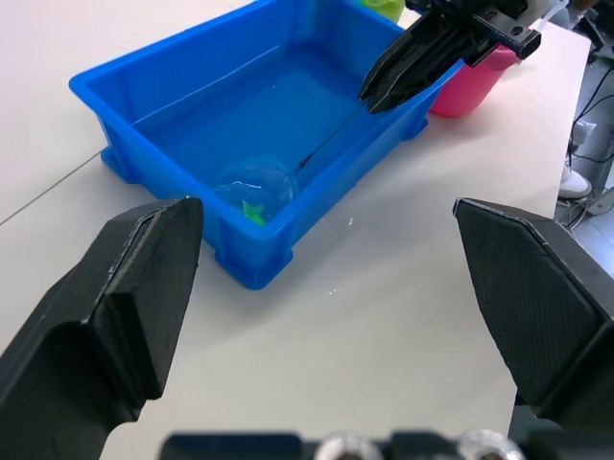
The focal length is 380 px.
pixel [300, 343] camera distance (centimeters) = 25.6
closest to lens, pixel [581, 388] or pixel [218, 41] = pixel [581, 388]
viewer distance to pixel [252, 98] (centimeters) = 36.2
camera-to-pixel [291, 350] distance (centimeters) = 25.2
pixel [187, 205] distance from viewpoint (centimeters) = 8.7
